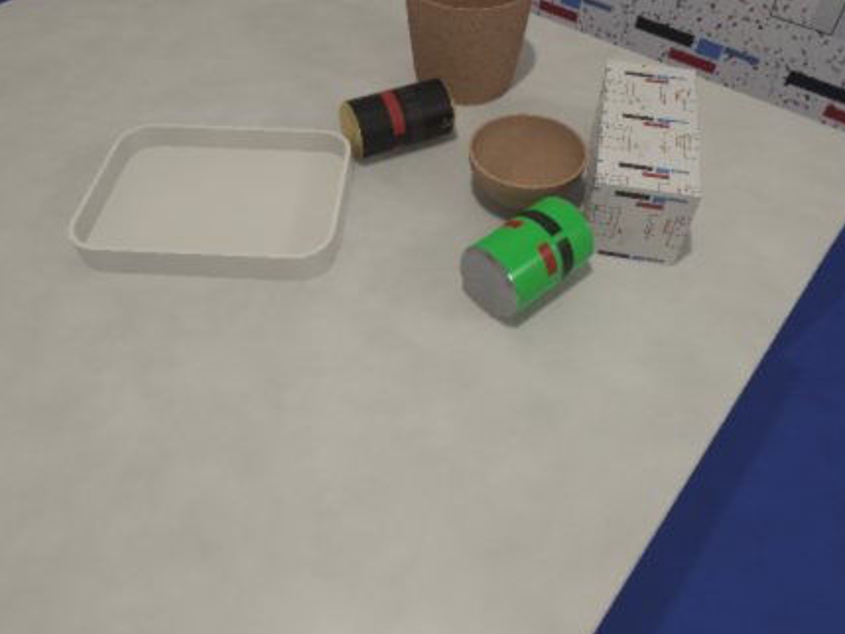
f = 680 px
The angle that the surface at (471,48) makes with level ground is 84°.
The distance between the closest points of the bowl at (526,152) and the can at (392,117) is 5 cm.
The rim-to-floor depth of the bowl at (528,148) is 6 cm.
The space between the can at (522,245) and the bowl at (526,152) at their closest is 1 cm.
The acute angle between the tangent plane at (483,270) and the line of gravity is 1°.
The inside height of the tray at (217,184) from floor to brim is 3 cm.
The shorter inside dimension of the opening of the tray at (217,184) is 19 cm.
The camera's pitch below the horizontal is 52°.
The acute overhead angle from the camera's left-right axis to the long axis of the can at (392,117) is 25°.
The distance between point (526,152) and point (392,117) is 15 cm.
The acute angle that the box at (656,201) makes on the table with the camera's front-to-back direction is 13°.
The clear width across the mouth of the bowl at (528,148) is 12 cm.
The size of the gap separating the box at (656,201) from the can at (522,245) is 2 cm.
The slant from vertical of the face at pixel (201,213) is 90°.
